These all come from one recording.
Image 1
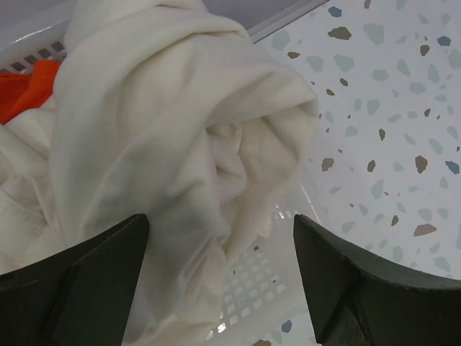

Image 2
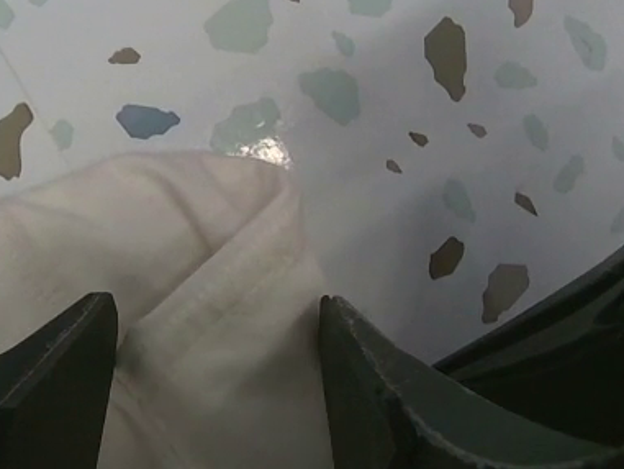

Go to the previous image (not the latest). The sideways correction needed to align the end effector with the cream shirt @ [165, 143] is 2 centimeters to the left.
